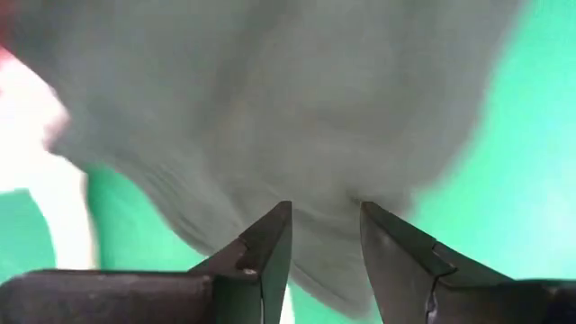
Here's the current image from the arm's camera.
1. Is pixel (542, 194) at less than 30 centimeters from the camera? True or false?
True.
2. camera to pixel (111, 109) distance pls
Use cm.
21.3 centimeters.
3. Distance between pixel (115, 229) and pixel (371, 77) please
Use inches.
8.4 inches.
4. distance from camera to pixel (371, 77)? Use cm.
18.7 centimeters.
